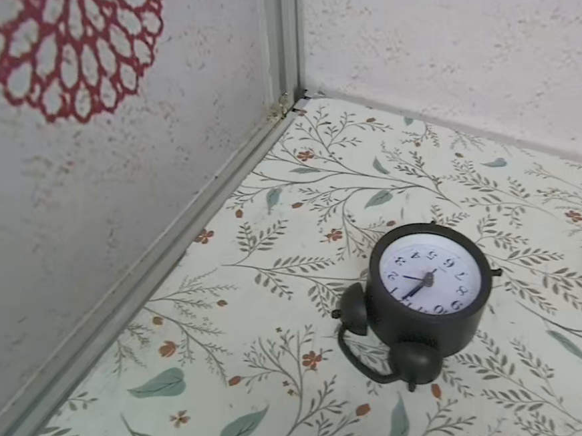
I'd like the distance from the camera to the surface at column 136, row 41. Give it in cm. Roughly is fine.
Estimated at 39 cm.
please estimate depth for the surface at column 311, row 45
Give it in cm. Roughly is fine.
Estimated at 52 cm.
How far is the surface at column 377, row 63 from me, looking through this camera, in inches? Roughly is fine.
Looks like 19 in.
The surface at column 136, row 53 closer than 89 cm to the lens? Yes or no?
yes
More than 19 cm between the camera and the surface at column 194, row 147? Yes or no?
yes
